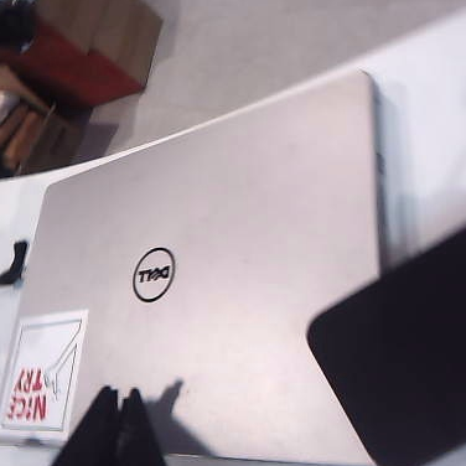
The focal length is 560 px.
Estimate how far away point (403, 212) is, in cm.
31.6
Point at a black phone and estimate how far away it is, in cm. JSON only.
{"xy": [448, 346], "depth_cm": 25.1}
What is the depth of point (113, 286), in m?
0.424
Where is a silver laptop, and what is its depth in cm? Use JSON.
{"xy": [202, 244], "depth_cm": 38.1}
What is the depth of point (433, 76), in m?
0.342
